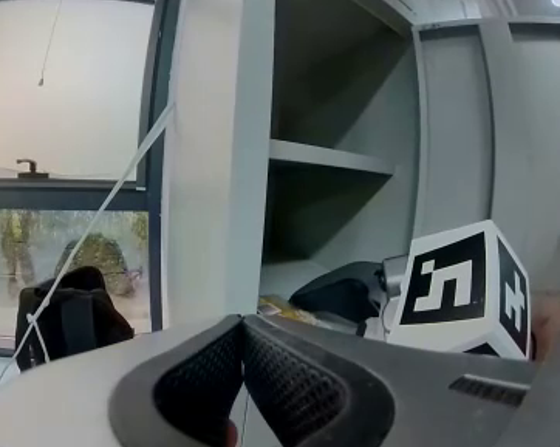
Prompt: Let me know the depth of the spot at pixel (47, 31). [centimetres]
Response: about 40.3 centimetres

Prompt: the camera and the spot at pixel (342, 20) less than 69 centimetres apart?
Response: yes

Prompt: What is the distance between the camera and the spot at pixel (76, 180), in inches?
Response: about 23.1 inches

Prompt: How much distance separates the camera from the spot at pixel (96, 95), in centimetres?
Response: about 56.6 centimetres

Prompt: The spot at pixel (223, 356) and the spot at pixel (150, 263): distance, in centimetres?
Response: about 78.9 centimetres

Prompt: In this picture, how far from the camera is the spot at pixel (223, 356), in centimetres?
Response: about 8.6 centimetres

